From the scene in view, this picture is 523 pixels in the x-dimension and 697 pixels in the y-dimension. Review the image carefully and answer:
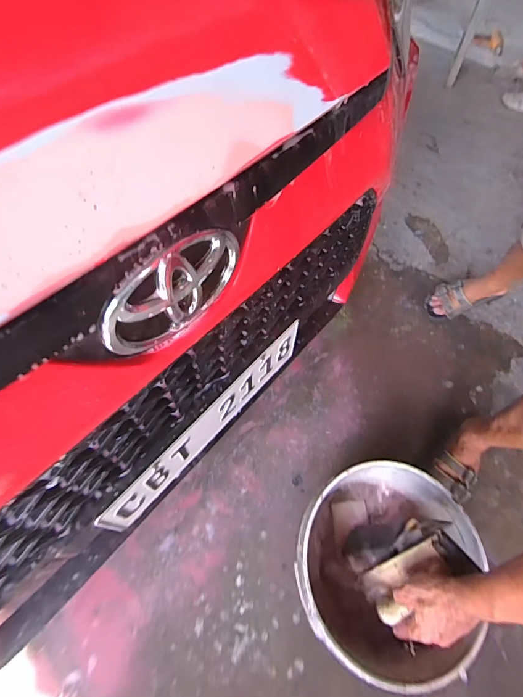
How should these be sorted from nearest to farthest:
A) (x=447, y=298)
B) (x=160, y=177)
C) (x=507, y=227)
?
(x=160, y=177)
(x=447, y=298)
(x=507, y=227)

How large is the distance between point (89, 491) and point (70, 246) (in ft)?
1.086

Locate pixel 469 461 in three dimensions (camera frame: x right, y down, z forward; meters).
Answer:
(0.523, 0.261, 0.982)

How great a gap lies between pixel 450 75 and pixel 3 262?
2471mm

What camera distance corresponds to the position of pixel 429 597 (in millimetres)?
566

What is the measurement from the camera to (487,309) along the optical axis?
4.100 feet

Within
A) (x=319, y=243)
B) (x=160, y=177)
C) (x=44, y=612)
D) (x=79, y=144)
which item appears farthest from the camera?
(x=44, y=612)

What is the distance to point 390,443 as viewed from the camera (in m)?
1.083

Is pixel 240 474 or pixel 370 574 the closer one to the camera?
pixel 370 574

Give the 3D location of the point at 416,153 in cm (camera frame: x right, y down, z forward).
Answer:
(70.5, -89.4, 155.6)

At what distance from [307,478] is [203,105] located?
36.12 inches

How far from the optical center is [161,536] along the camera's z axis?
3.235 ft

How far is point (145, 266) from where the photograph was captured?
273 millimetres

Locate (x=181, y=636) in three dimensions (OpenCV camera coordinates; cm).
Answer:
(-16.2, 58.2, 92.3)

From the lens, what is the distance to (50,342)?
254 mm

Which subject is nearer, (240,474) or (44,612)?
(44,612)

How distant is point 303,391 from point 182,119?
3.059 ft

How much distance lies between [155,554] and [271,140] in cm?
95.2

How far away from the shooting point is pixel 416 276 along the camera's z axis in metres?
1.286

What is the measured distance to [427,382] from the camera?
1141mm

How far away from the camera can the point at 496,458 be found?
3.436ft

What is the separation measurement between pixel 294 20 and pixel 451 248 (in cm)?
125.1

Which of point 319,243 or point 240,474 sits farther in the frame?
point 240,474
